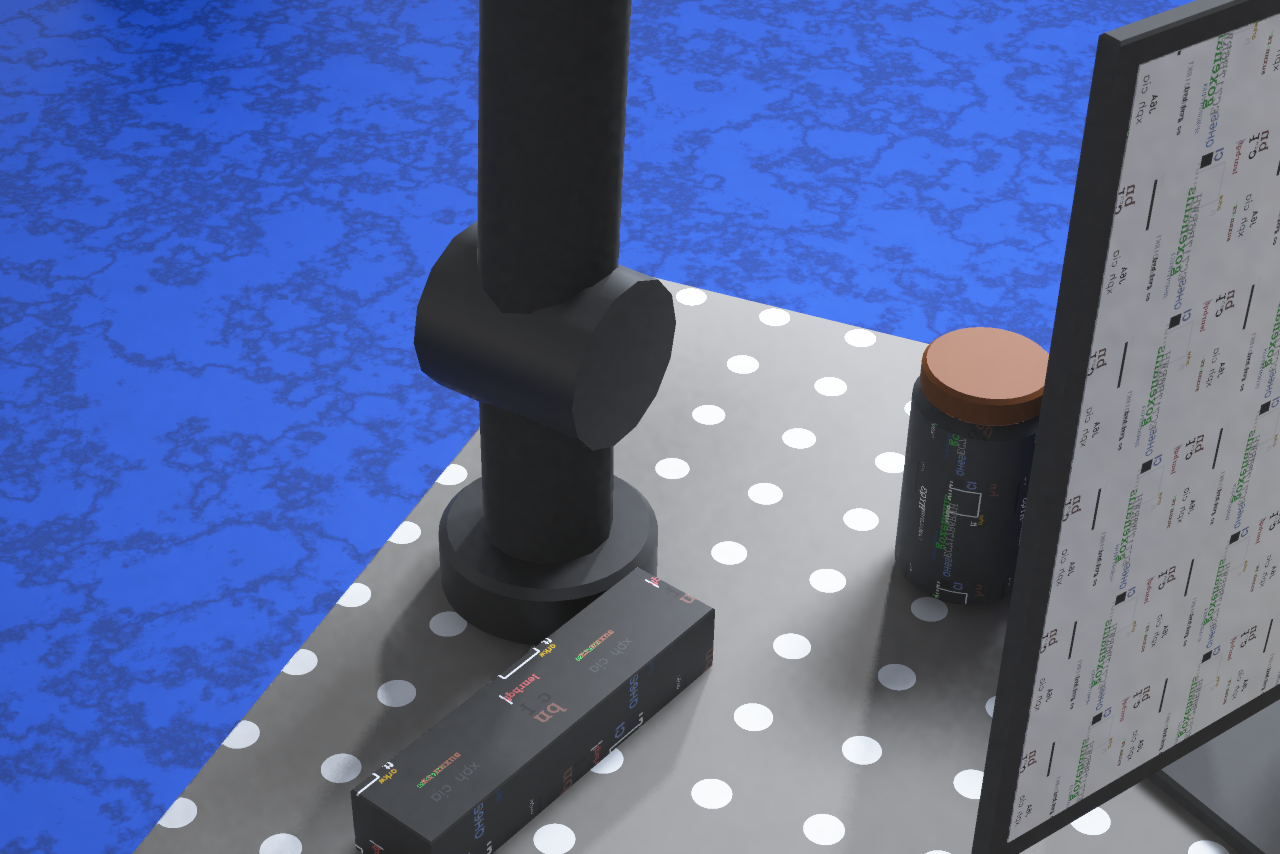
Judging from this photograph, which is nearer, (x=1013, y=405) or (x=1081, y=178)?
(x=1081, y=178)

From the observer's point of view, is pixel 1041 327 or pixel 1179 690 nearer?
pixel 1179 690

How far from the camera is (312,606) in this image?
6.695 ft

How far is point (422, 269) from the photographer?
2.514m

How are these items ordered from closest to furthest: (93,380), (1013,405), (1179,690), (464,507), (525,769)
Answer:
(1179,690), (525,769), (1013,405), (464,507), (93,380)

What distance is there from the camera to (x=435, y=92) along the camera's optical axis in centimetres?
286.1

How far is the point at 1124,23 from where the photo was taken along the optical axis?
3.055m

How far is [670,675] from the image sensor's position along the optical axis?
968 millimetres

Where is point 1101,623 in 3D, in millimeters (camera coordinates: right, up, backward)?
(157, -67, -738)

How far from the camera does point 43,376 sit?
2.332m

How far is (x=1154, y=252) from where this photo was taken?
2.109ft

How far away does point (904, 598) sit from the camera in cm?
103.8

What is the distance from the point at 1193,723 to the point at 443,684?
0.342m

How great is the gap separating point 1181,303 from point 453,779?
1.238 feet

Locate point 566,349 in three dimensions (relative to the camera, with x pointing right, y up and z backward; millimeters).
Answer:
(-31, 33, -910)

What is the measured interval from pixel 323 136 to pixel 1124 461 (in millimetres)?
2177

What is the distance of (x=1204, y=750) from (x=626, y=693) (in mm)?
254
